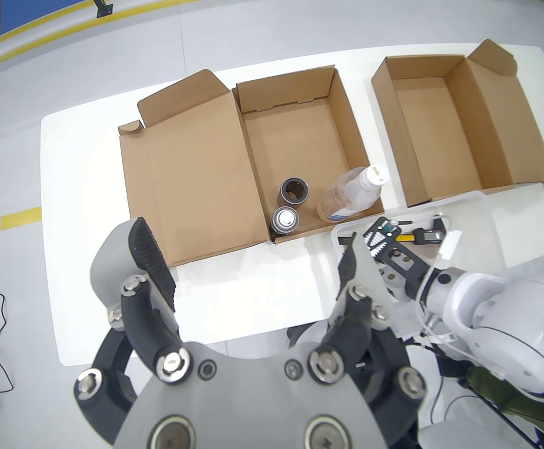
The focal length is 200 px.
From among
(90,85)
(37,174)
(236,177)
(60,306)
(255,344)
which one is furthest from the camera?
(90,85)

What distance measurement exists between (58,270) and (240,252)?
1.339ft

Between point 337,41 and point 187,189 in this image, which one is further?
point 337,41

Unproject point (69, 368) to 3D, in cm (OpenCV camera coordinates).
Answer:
(-113.9, 85.6, 111.9)

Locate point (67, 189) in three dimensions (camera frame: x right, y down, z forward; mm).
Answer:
(-435, -86, 443)

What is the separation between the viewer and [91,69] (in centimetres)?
137.5

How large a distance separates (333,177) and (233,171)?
21.8cm

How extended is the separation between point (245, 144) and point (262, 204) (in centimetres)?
11.8

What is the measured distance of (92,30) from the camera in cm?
143.2

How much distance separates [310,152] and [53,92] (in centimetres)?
202.5

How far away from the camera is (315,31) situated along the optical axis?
138.8cm

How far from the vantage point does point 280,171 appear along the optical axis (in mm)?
442

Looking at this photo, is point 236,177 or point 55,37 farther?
point 55,37

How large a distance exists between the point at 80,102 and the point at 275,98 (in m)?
1.680

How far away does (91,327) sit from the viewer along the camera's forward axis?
0.409 metres

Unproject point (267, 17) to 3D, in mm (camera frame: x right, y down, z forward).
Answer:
(74, -1555, 1414)

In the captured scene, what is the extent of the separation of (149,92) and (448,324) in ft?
2.283

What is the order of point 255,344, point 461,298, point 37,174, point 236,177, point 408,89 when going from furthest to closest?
point 37,174 → point 255,344 → point 408,89 → point 236,177 → point 461,298

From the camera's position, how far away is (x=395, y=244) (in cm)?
27.0

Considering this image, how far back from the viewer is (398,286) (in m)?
0.300

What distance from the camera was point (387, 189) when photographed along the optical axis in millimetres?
437

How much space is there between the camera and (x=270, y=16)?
1.415 metres
